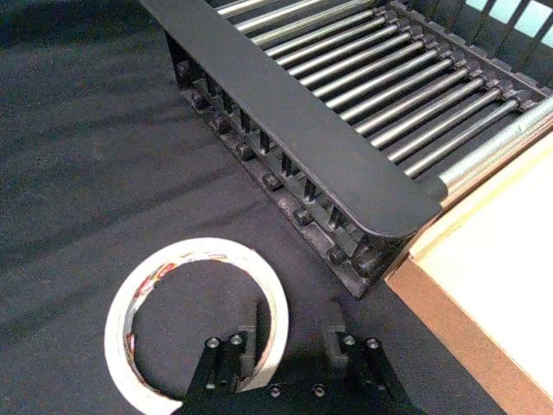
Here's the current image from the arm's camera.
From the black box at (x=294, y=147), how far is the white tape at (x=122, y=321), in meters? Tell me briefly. Just about 0.124 m.
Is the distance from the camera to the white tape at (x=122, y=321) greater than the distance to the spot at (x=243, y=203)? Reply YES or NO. NO
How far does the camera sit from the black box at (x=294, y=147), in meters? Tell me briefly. Around 0.134 m.
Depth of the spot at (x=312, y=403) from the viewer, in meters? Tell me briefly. 0.116 m, roughly.
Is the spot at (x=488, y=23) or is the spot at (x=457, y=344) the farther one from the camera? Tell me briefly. The spot at (x=488, y=23) lies farther out.
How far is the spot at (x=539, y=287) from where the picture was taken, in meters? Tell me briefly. I'd estimate 0.196 m.
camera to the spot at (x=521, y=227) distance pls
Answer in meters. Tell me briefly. I'd estimate 0.217 m.
